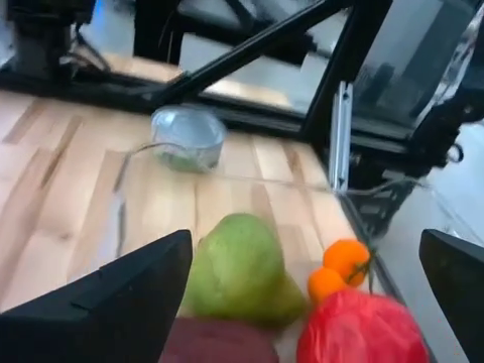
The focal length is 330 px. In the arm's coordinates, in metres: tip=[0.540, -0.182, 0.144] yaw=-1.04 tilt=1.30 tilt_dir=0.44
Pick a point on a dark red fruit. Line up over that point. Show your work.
Dark red fruit: at (216, 342)
Going straight down, the gripper lands: below the image
Error right in the image ≈ -0.012 m
Error up in the image ≈ 0.014 m
Image right, in the arm's axes = (cos(yaw), sin(yaw)) = (cos(-1.04), sin(-1.04)) = (0.506, -0.862)
Image up, in the arm's axes = (-sin(yaw), cos(yaw)) = (0.862, 0.506)
Move = error right * image right + error up * image up = -0.012 * (0.506, -0.862) + 0.014 * (0.862, 0.506) = (0.006, 0.017) m
Goal = tip + move = (0.540, -0.182) + (0.006, 0.017) = (0.546, -0.165) m
Distance to move = sqrt(0.006^2 + 0.017^2) = 0.018 m
Lined up before the move (within 0.02 m)? 0.018 < 0.02, so yes
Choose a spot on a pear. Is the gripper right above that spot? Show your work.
Pear: at (242, 267)
Going straight down, the gripper lands: below the image
Error right in the image ≈ -0.004 m
Error up in the image ≈ 0.063 m
Image right, in the arm's axes = (cos(yaw), sin(yaw)) = (cos(-1.04), sin(-1.04)) = (0.506, -0.862)
Image up, in the arm's axes = (-sin(yaw), cos(yaw)) = (0.862, 0.506)
Move = error right * image right + error up * image up = -0.004 * (0.506, -0.862) + 0.063 * (0.862, 0.506) = (0.052, 0.035) m
Goal = tip + move = (0.540, -0.182) + (0.052, 0.035) = (0.592, -0.147) m
Distance to move = sqrt(0.052^2 + 0.035^2) = 0.063 m
Lined up (within 0.02 m)? 0.063 >= 0.02, so no
